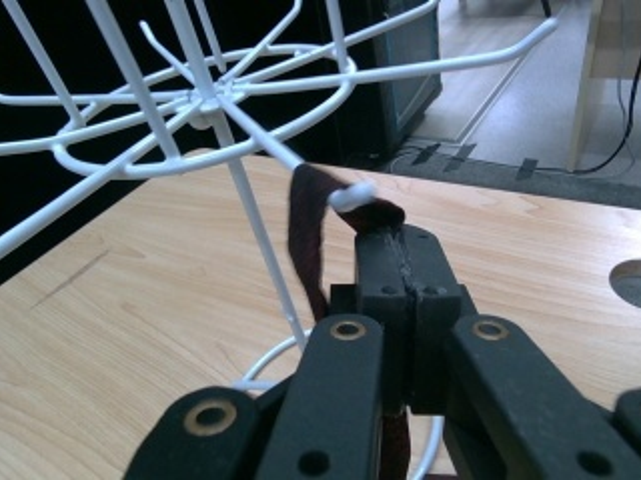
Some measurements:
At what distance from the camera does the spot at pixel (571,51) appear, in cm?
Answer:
213.8 cm
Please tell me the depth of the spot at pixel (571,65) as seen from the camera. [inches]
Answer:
79.5 in
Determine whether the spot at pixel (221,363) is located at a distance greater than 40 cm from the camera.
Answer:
No
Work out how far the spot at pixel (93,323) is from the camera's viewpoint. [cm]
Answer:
38.6 cm
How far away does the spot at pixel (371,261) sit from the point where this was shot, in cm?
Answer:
9.2 cm
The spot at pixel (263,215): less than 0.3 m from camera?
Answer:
No
